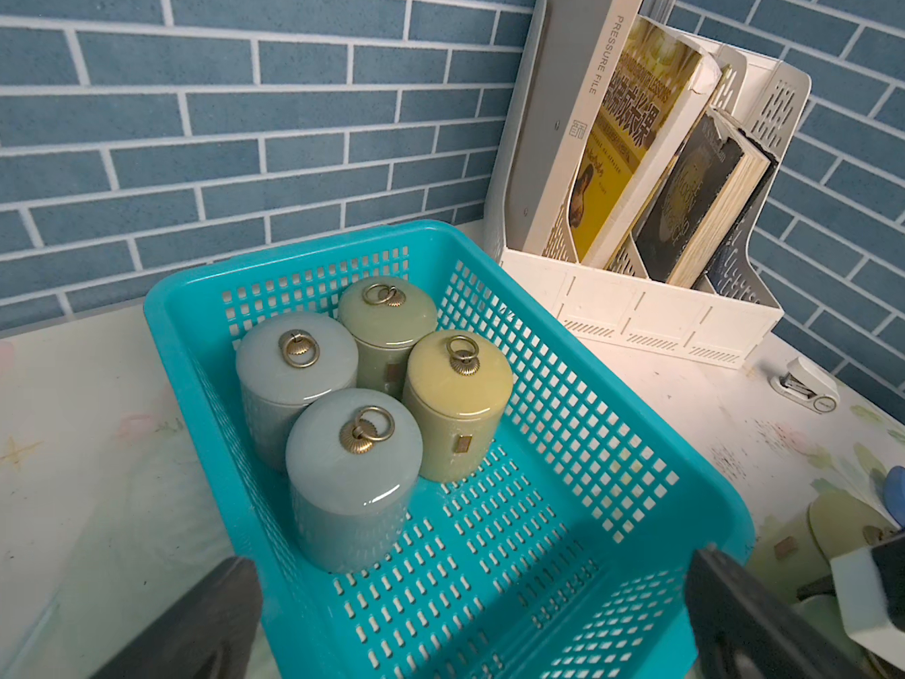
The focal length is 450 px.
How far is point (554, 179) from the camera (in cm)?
42.4
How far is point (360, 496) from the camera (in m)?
0.249
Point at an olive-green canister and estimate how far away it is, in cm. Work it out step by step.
Pixel: (385, 307)
Edges: (338, 311), (411, 348)
Apparent span = sqrt((411 - 338)^2 + (348 - 311)^2) = 82 px
Physical span ≈ 6.3 cm
Depth = focal length * physical span / apparent span = 450 * 6.3 / 82 = 34.6 cm
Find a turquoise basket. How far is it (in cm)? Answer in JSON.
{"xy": [529, 579], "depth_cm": 32.6}
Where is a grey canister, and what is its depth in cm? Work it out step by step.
Pixel: (295, 357)
Edges: (241, 342), (312, 401)
Apparent span = sqrt((312 - 241)^2 + (401 - 342)^2) = 92 px
Physical span ≈ 6.4 cm
Depth = focal length * physical span / apparent span = 450 * 6.4 / 92 = 31.3 cm
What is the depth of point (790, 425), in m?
0.516
